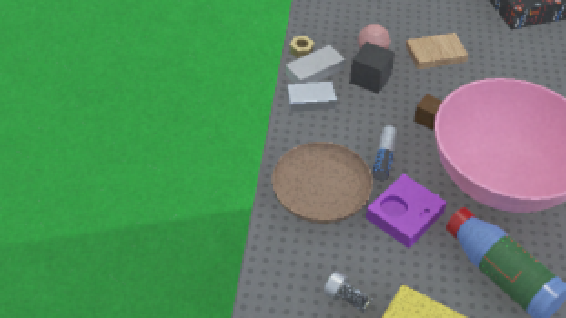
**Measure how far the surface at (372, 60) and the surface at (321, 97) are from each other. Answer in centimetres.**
7.5 cm

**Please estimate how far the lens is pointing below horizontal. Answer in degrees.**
49 deg

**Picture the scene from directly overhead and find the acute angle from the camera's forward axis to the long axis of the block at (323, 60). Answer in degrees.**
54 deg

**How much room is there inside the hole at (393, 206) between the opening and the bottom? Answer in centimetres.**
0.8 cm

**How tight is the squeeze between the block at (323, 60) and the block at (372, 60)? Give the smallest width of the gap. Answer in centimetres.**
1.7 cm

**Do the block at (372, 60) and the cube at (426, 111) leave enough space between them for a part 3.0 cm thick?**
Yes

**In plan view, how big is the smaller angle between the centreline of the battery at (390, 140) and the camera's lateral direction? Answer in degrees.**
75 deg

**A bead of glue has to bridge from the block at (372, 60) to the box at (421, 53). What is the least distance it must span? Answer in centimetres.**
3.4 cm

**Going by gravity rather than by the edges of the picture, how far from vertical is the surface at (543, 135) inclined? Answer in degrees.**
40 deg

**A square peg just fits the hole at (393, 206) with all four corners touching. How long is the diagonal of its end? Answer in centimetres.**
2.8 cm

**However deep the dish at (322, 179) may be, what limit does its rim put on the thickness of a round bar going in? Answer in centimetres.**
10.2 cm

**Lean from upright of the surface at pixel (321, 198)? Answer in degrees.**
90 deg

